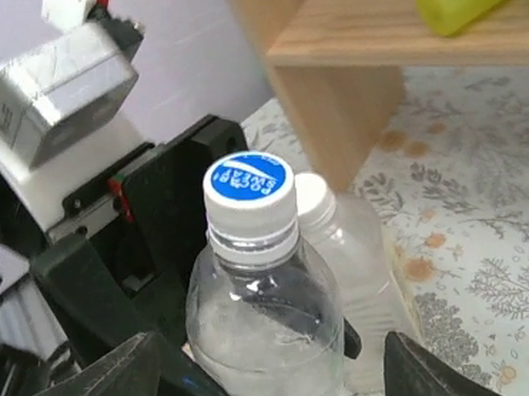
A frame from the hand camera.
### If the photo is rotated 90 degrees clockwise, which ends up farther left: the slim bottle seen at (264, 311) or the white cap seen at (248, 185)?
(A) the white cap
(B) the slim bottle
(B)

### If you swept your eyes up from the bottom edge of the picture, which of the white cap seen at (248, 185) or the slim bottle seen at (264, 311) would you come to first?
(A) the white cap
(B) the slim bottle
(B)

